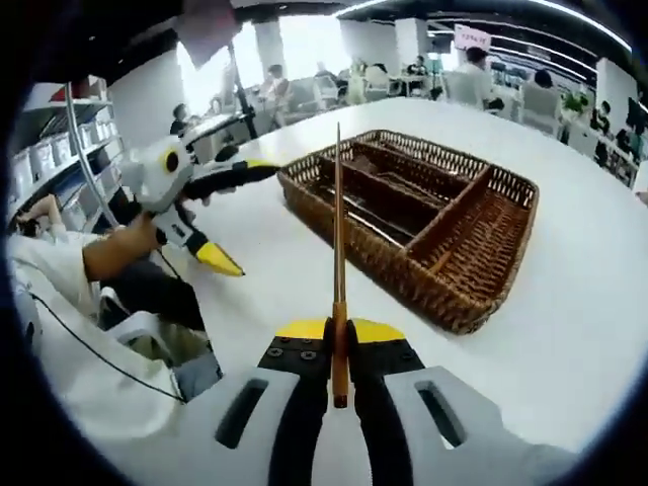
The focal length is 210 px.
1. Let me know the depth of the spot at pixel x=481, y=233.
About 229 millimetres.
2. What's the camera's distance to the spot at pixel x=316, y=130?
About 682 millimetres.
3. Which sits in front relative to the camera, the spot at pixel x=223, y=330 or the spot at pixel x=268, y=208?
The spot at pixel x=223, y=330.
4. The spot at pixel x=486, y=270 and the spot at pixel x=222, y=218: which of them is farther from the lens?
The spot at pixel x=222, y=218.
